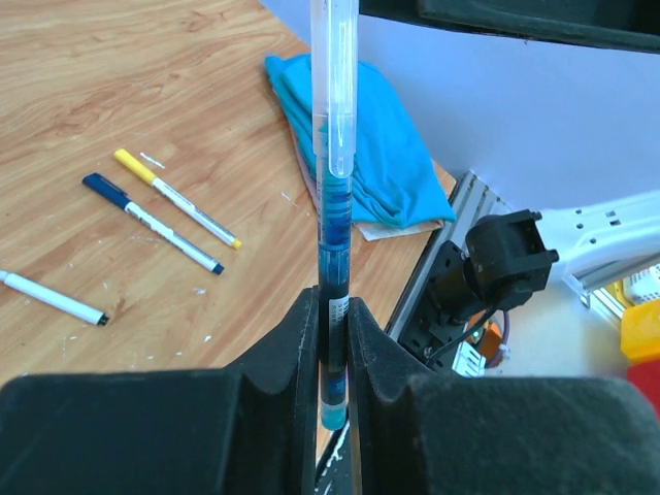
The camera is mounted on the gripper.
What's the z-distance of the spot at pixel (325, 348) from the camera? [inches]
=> 5.0 in
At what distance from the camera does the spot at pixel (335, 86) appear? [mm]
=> 94 mm
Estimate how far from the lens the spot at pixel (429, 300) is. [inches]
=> 19.2 in
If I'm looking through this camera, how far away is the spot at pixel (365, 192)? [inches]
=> 19.4 in
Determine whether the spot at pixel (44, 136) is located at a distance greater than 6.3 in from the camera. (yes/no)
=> yes
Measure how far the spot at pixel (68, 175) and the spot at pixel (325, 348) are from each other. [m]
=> 0.329 m
